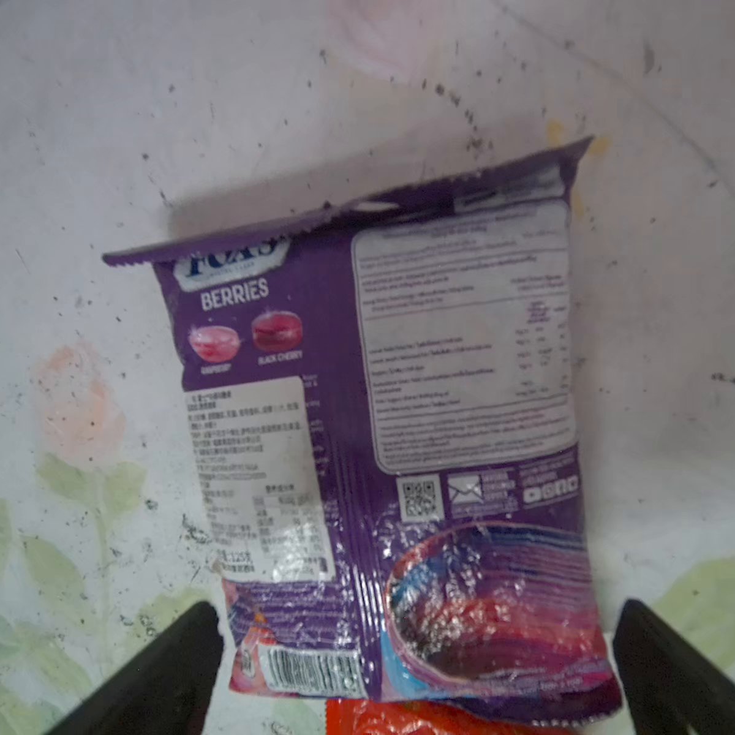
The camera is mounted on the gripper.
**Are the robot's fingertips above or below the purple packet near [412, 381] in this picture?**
The robot's fingertips appear below the purple packet near [412, 381] in the picture.

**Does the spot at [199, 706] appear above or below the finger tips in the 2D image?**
The spot at [199, 706] appears below the finger tips in the 2D image.

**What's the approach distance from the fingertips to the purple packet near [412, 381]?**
About 4.0 cm, forward only.

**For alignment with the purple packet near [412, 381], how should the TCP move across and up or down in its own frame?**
Shift 0.1 cm to the right and 3.8 cm up.

